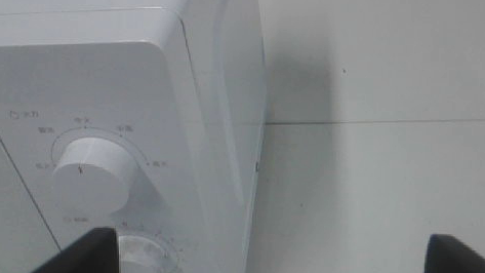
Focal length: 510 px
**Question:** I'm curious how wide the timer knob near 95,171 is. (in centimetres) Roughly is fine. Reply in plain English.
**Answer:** Looks like 3 cm.

